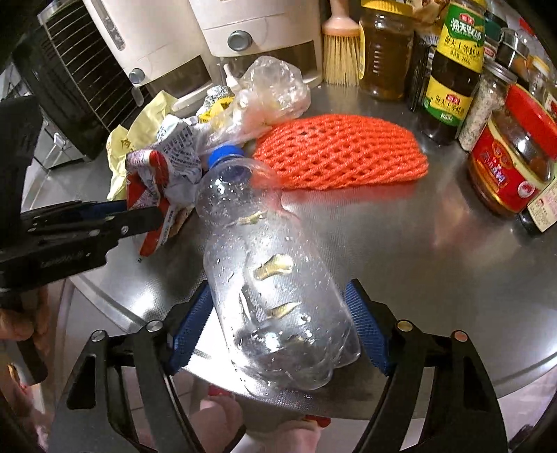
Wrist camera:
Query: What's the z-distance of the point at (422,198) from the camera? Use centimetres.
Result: 15 centimetres
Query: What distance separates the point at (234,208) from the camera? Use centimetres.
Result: 12 centimetres
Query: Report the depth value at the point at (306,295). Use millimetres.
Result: 93 millimetres
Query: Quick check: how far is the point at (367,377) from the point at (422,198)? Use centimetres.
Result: 14 centimetres
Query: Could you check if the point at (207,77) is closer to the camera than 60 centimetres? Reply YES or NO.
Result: YES
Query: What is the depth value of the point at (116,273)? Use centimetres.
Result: 17 centimetres
